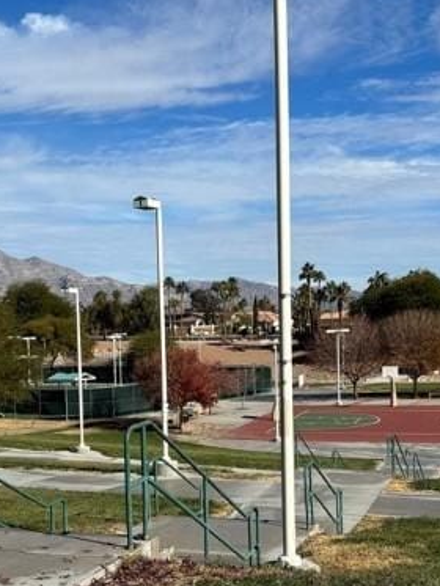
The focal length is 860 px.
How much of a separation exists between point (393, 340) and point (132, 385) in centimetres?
2360

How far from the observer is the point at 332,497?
58.2 ft

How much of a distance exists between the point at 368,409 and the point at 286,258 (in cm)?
5142

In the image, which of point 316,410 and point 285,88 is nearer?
point 285,88

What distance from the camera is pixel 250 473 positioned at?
22.2 meters

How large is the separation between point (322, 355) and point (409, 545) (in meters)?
57.1

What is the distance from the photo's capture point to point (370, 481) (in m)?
21.6

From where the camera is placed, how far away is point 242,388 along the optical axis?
235ft

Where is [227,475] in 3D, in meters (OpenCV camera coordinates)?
(0.18, 4.62, 21.49)

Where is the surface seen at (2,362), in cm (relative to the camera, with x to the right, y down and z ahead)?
(-1055, 338, 4134)

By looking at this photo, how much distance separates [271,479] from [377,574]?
12792 millimetres

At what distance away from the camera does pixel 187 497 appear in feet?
53.6

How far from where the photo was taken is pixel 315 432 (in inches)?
1731

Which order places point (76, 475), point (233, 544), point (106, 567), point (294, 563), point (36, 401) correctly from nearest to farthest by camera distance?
point (106, 567)
point (294, 563)
point (233, 544)
point (76, 475)
point (36, 401)

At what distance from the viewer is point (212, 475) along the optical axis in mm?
21305

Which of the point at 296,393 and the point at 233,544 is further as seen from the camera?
the point at 296,393

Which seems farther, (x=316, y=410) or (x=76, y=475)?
(x=316, y=410)

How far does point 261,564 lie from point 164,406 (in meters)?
11.9

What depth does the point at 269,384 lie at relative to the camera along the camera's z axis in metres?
77.6

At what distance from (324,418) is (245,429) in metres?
6.95

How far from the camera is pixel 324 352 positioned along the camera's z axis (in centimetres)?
6794

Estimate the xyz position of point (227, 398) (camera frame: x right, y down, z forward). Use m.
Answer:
(0.55, 8.33, 67.34)

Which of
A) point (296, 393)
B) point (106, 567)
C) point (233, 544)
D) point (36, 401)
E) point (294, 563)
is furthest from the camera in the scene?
point (296, 393)
